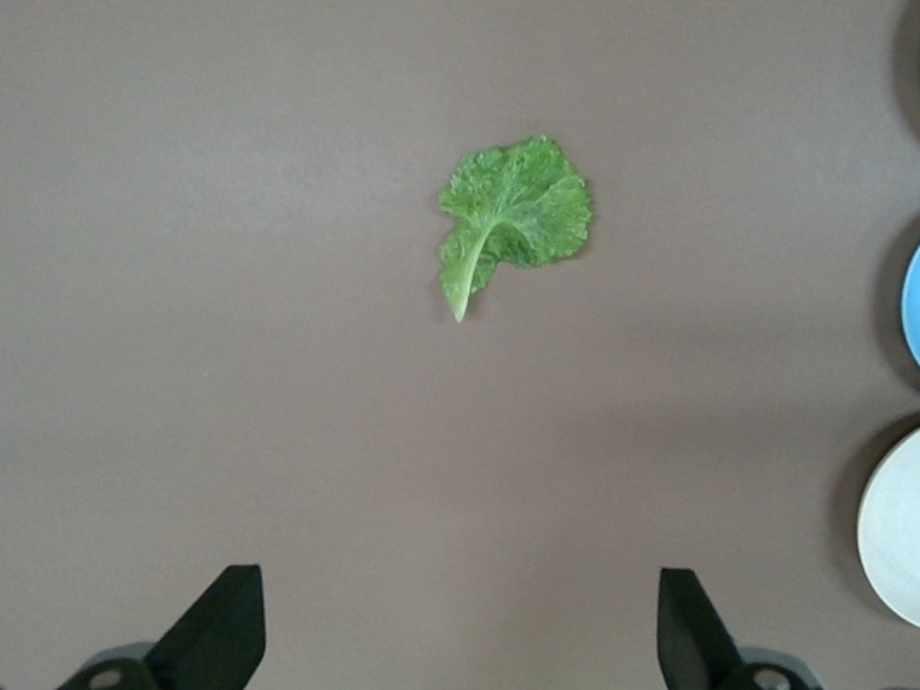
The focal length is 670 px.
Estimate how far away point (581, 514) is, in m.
0.647
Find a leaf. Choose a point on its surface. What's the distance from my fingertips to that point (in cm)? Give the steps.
Where the fingertips would meet: pixel (460, 606), depth ≈ 16.4 cm
Leaf: pixel (518, 201), depth ≈ 58.6 cm
Ahead = object depth − fingertip depth = 58.6 − 16.4 = 42.2 cm
Right of the fingertips ≈ 2.4 cm
Down from the fingertips ≈ -19.3 cm
Total distance = √(ahead² + right² + down²) = √(42.2² + 2.4² + (-19.3)²) = 46.5 cm
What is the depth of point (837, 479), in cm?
63.7
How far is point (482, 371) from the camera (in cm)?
62.5
